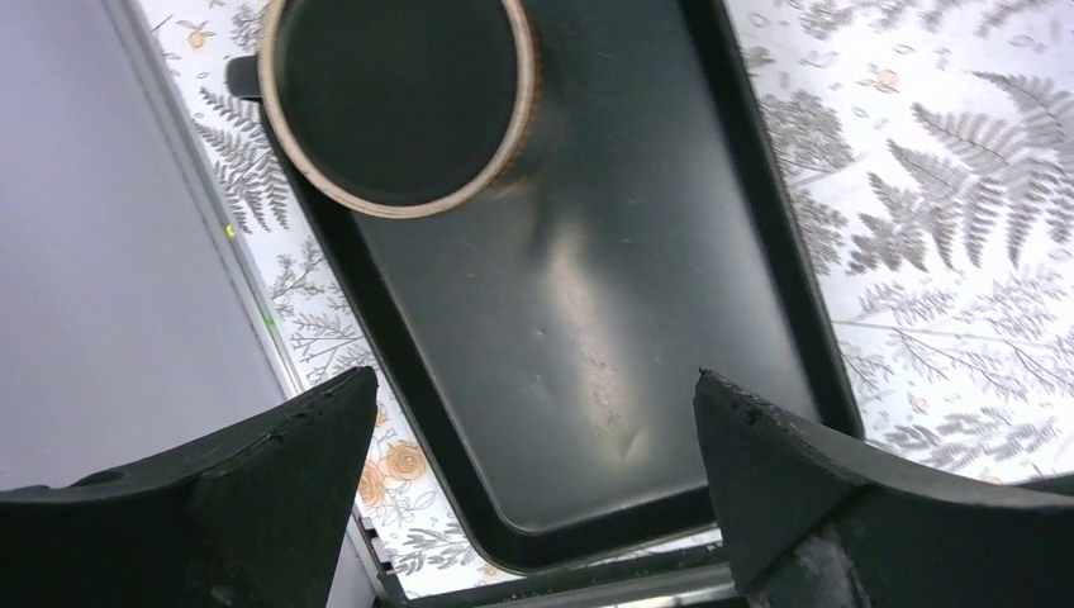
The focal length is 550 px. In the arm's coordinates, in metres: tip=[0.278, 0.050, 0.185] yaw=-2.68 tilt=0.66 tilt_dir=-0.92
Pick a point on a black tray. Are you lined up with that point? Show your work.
Black tray: at (550, 300)
Where the gripper would land if lowered straight down: (577, 276)
Gap right in the picture ≈ -0.016 m
Gap up in the picture ≈ -0.016 m
Picture right, in the arm's axes = (cos(yaw), sin(yaw)) = (cos(-2.68), sin(-2.68)) = (-0.895, -0.445)
Picture up, in the arm's axes = (-sin(yaw), cos(yaw)) = (0.445, -0.895)
Move = gap right × picture right + gap up × picture up = -0.016 × (-0.895, -0.445) + (-0.016) × (0.445, -0.895) = (0.007, 0.021) m
New position = tip + move = (0.278, 0.050) + (0.007, 0.021) = (0.285, 0.071) m
Length of the move = √(0.007² + 0.021²) = 0.022 m
Lined up (within 0.02 m)? 0.022 ≥ 0.02, so no
